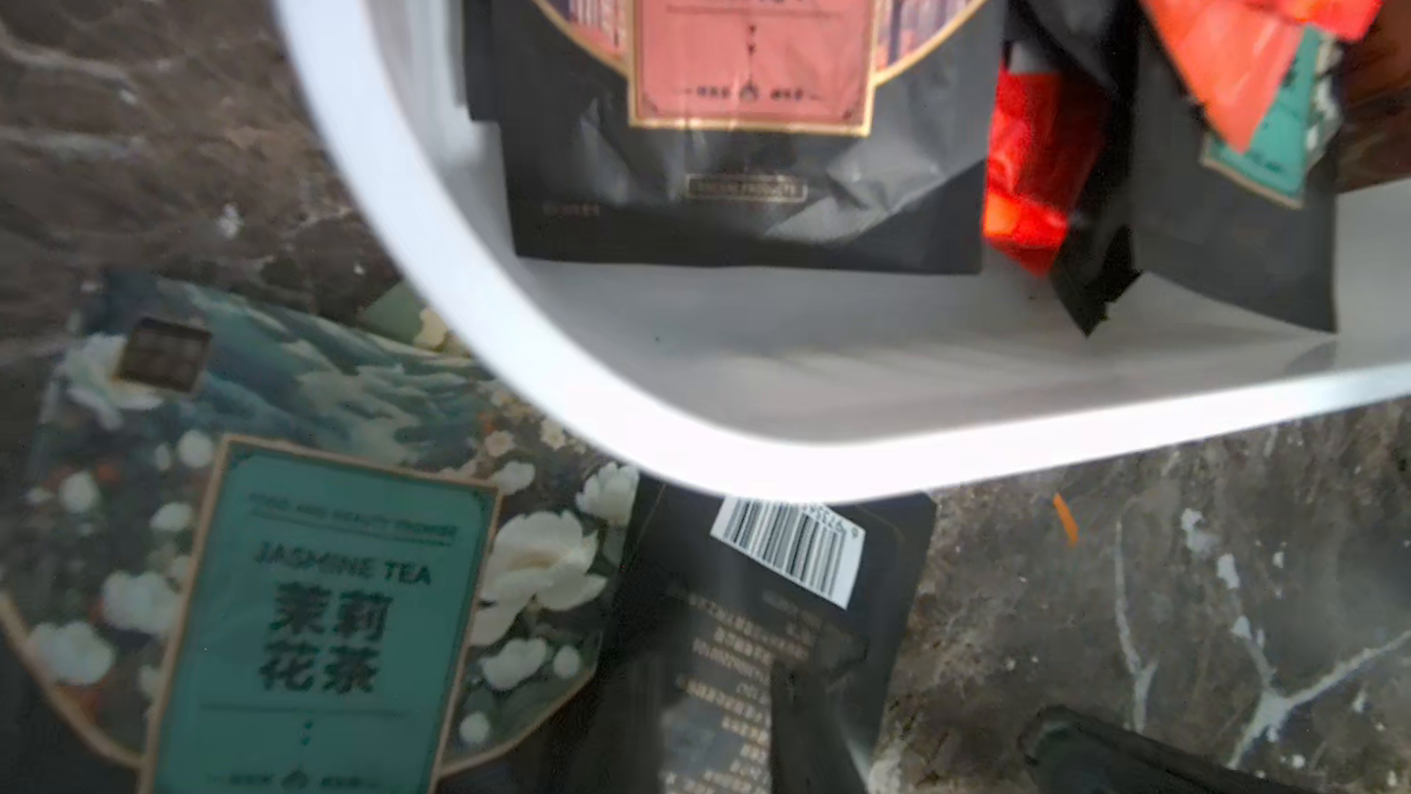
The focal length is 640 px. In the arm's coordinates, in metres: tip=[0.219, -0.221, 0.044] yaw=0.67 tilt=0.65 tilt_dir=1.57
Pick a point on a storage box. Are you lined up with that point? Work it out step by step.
Storage box: pixel (824, 452)
Going straight down, the gripper lands at: (678, 635)
Gap right in the picture ~ -0.005 m (as if seen from straight overhead; perspective puts the point's pixel right of the landing spot)
Gap up in the picture ~ 0.039 m
Picture right, in the arm's axes = (cos(yaw), sin(yaw)) = (cos(0.67), sin(0.67)) = (0.784, 0.621)
Picture up, in the arm's axes = (-sin(yaw), cos(yaw)) = (-0.621, 0.784)
Move = gap right * picture right + gap up * picture up = -0.005 * (0.784, 0.621) + 0.039 * (-0.621, 0.784) = (-0.028, 0.027) m
Goal = tip + move = (0.219, -0.221) + (-0.028, 0.027) = (0.191, -0.194) m
Length of the move = sqrt((-0.028)**2 + 0.027**2) = 0.039 m
Lined up (within 0.02 m)? 0.039 >= 0.02, so no
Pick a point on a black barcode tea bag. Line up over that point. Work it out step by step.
Black barcode tea bag: pixel (788, 557)
Going straight down, the gripper lands at: (678, 635)
Gap right in the picture ~ 0.025 m
Gap up in the picture ~ 0.009 m
Picture right, in the arm's axes = (cos(yaw), sin(yaw)) = (cos(0.67), sin(0.67)) = (0.784, 0.621)
Picture up, in the arm's axes = (-sin(yaw), cos(yaw)) = (-0.621, 0.784)
Move = gap right * picture right + gap up * picture up = 0.025 * (0.784, 0.621) + 0.009 * (-0.621, 0.784) = (0.014, 0.023) m
Goal = tip + move = (0.219, -0.221) + (0.014, 0.023) = (0.233, -0.198) m
Length of the move = sqrt(0.014**2 + 0.023**2) = 0.027 m
Lined up before the move (within 0.02 m)? 0.027 >= 0.02, so no
